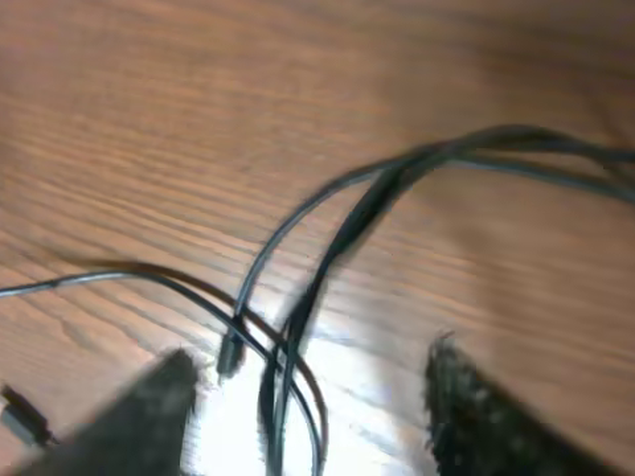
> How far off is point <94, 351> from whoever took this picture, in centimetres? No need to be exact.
About 25cm.
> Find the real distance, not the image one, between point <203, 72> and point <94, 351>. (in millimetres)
~174mm
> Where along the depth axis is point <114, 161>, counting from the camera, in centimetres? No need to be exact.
24cm or so.
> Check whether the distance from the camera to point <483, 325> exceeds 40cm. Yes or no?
No
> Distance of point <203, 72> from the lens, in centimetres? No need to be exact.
The depth is 22cm.
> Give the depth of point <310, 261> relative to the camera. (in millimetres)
About 217mm.
